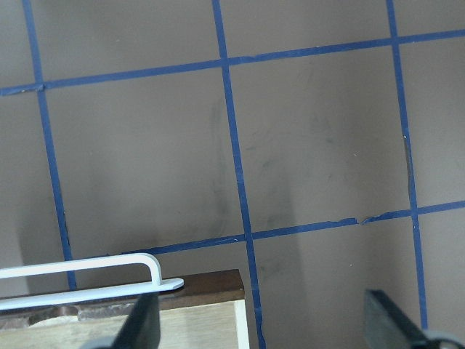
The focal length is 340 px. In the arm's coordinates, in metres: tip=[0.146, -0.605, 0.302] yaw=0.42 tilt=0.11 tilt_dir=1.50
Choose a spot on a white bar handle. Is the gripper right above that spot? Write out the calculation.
White bar handle: pixel (157, 285)
Going straight down, the gripper lands at: (232, 217)
Offset right in the image ≈ -0.077 m
Offset up in the image ≈ -0.042 m
Image right, in the arm's axes = (cos(yaw), sin(yaw)) = (cos(0.42), sin(0.42)) = (0.913, 0.408)
Image up, in the arm's axes = (-sin(yaw), cos(yaw)) = (-0.408, 0.913)
Move = offset right × image right + offset up × image up = -0.077 × (0.913, 0.408) + (-0.042) × (-0.408, 0.913) = (-0.053, -0.070) m
Target = tip + move = (0.146, -0.605) + (-0.053, -0.070) = (0.093, -0.675) m
Length of the move = √((-0.053)² + (-0.070)²) = 0.088 m
Lined up (within 0.02 m)? 0.088 ≥ 0.02, so no
